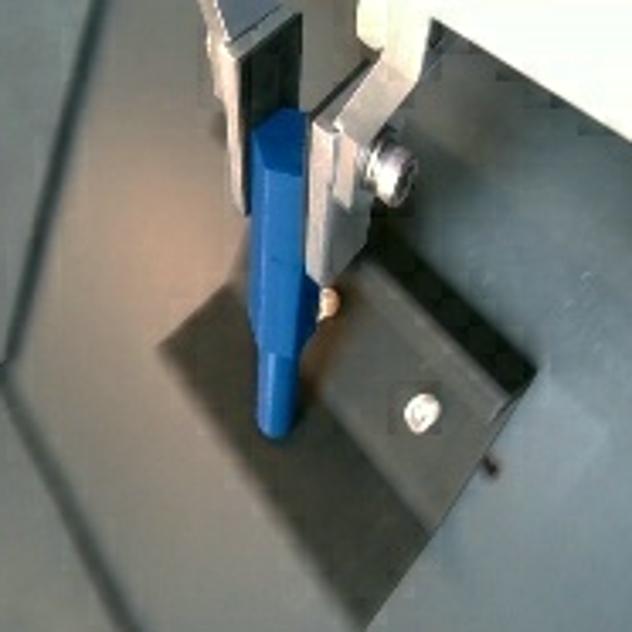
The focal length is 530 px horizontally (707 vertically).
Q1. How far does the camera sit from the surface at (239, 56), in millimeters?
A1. 124 mm

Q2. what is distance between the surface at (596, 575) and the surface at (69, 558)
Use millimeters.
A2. 285 mm

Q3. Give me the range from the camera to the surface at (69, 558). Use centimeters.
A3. 31.6 cm

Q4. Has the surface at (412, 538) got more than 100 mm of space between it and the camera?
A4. Yes

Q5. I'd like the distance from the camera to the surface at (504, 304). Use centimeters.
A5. 18.9 cm

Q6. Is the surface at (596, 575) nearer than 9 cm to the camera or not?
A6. No

